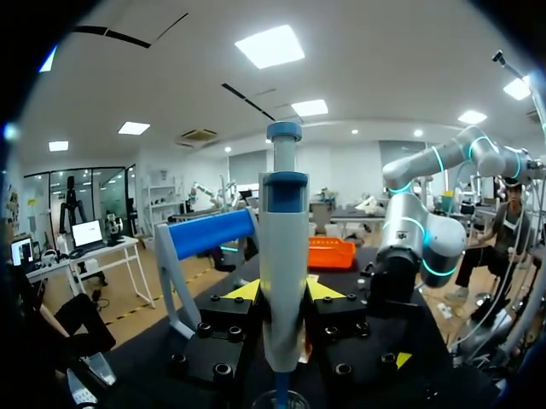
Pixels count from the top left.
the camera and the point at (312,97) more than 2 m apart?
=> yep
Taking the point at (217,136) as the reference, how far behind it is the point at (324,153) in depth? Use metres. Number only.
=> 1.02
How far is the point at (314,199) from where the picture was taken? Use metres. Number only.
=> 4.71
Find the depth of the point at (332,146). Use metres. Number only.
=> 5.12
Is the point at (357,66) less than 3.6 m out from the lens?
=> yep
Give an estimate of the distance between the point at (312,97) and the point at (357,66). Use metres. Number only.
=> 1.12
